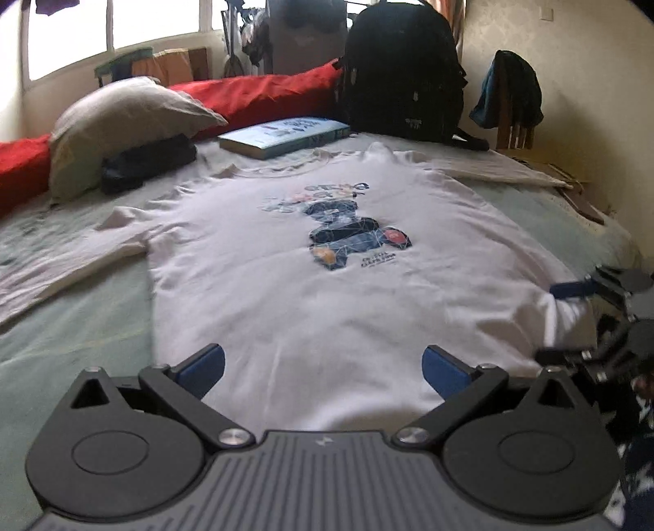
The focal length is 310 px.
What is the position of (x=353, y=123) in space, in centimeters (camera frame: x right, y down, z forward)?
(8.0, -40.7, 74.5)

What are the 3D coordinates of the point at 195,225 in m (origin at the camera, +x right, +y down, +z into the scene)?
(-0.147, -0.058, 0.325)

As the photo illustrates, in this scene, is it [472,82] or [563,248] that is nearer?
[563,248]

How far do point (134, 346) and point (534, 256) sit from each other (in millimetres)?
409

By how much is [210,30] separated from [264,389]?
267.2 cm

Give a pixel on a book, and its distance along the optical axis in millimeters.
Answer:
(286, 135), 599 millimeters

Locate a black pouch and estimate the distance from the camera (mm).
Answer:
(147, 163), 495 mm

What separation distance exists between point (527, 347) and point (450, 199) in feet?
0.808

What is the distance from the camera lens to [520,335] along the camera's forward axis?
207mm

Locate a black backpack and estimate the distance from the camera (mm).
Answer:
[401, 74], 644 mm

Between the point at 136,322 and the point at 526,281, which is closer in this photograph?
the point at 136,322

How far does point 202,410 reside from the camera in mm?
67

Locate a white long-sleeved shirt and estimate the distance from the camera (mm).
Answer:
[311,286], 245 mm

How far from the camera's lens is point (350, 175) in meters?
0.439

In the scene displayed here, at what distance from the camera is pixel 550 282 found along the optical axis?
0.875 feet

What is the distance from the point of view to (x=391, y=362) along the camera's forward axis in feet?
0.622

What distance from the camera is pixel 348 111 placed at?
73.9cm

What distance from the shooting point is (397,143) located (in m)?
0.658

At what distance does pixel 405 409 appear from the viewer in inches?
6.28

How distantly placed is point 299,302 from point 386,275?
8.0 cm

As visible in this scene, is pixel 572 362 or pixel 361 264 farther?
pixel 361 264

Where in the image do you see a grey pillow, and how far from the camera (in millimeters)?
[123,123], 508 millimeters
